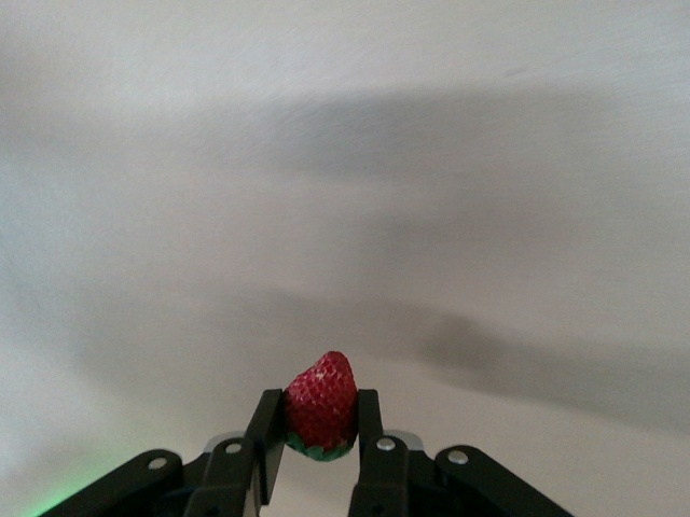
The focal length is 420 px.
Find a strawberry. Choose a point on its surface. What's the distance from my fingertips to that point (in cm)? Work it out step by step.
Where the fingertips would meet: at (320, 411), depth ≈ 16.4 cm
Strawberry: at (321, 393), depth ≈ 14.0 cm
Forward = object depth - fingertip depth = 14.0 - 16.4 = -2.4 cm
Right of the fingertips ≈ 0.2 cm
Down from the fingertips ≈ -1.5 cm
Total distance = √(forward² + right² + down²) = √((-2.4)² + 0.2² + (-1.5)²) = 2.8 cm
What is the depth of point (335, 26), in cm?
17.1
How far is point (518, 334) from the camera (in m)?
0.179
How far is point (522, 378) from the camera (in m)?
0.185
